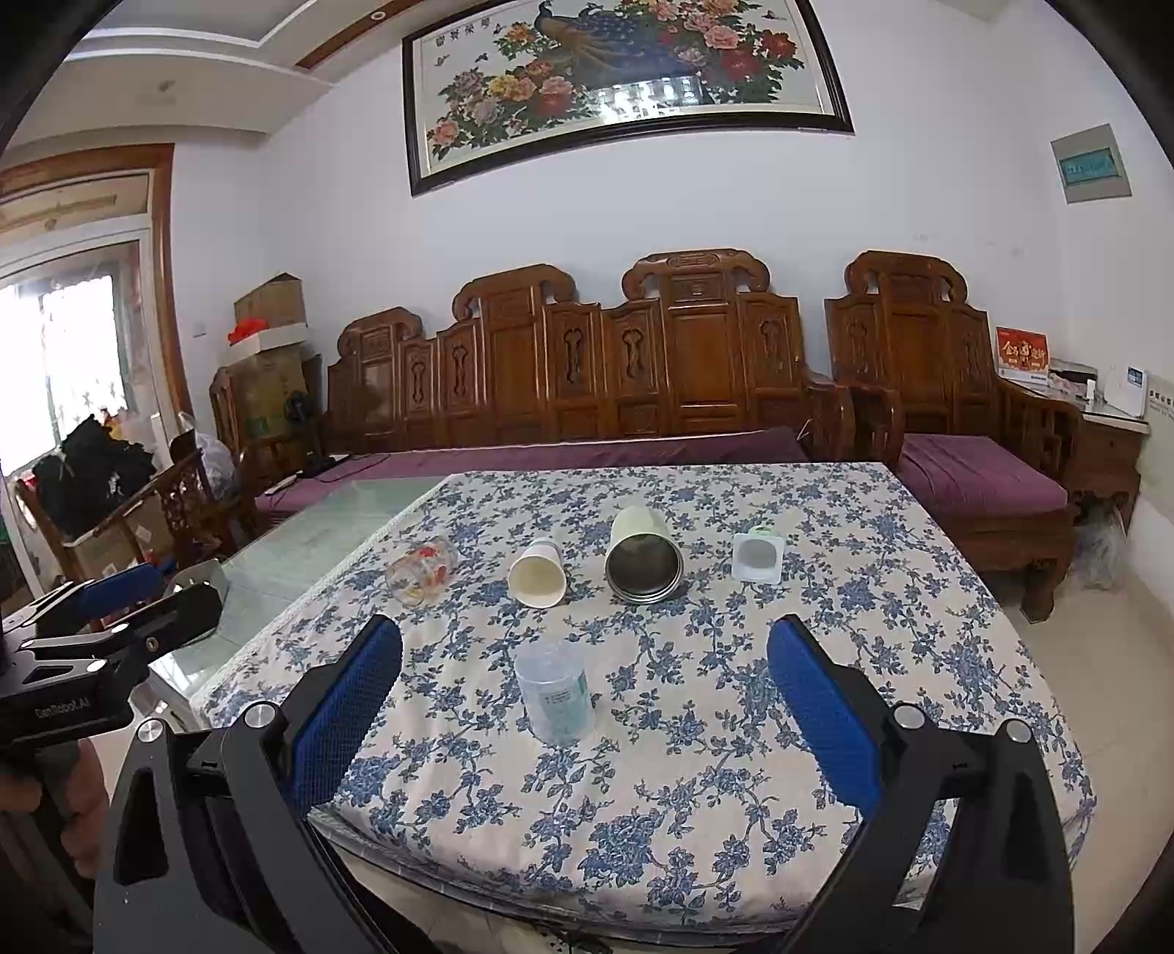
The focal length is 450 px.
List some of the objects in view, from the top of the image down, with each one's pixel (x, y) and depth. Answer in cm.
brown cardboard box: [279, 301]; 177.2 cm
brown cardboard box: [261, 384]; 168.4 cm
white paper cup: [643, 564]; 53.7 cm
clear plastic cup: [422, 574]; 55.9 cm
white paper cup: [536, 578]; 53.8 cm
clear plastic cup: [550, 674]; 32.8 cm

